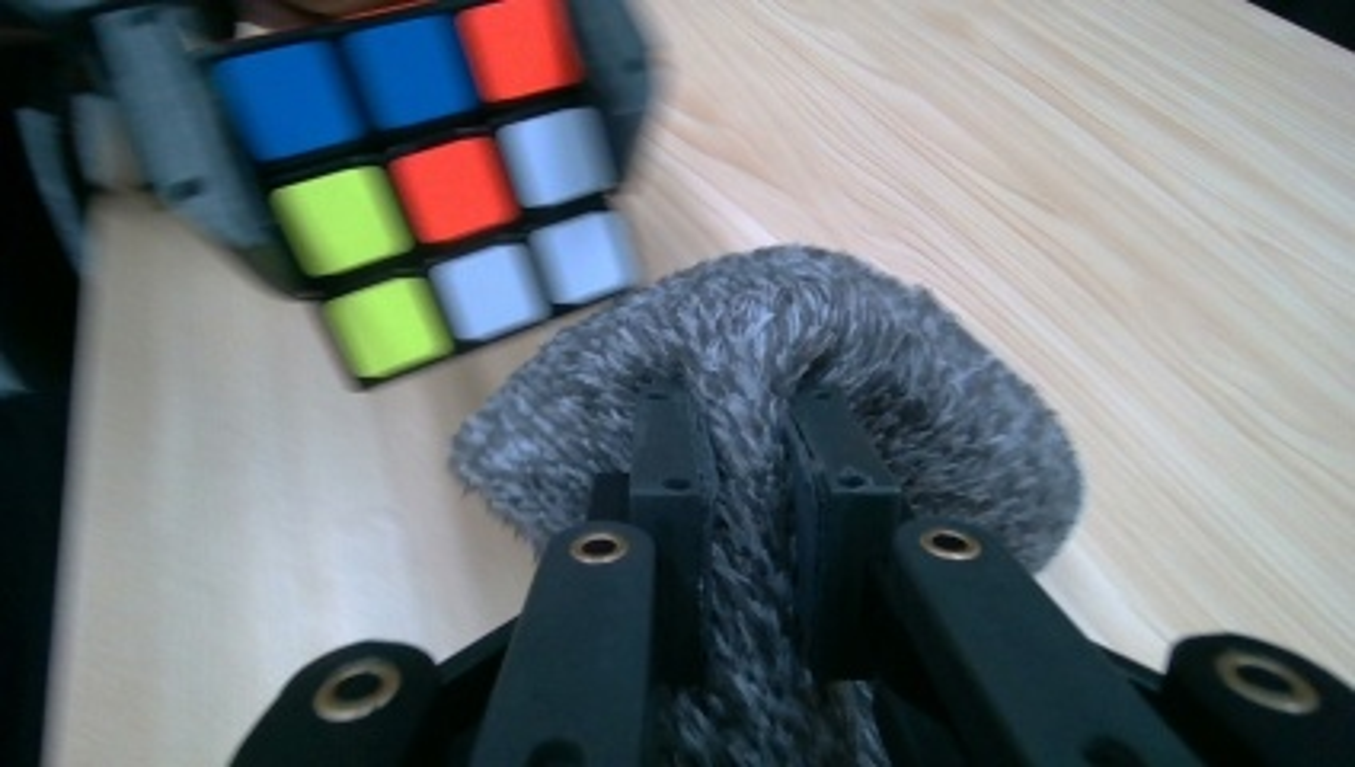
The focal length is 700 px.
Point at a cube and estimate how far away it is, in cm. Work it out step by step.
Pixel: (487, 289)
Edge pixels: (446, 309), (533, 276)
Size in the image = sqrt((533 - 446)**2 + (309 - 276)**2) = 93 px
Actual size ~ 1.7 cm
Depth = focal length * actual size / size in the image = 700 * 1.7 / 93 = 12.8 cm
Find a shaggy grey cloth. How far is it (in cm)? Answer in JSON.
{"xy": [774, 321], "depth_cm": 9.3}
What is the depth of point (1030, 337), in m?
0.240
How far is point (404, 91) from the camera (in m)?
0.114
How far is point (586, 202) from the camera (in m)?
0.129
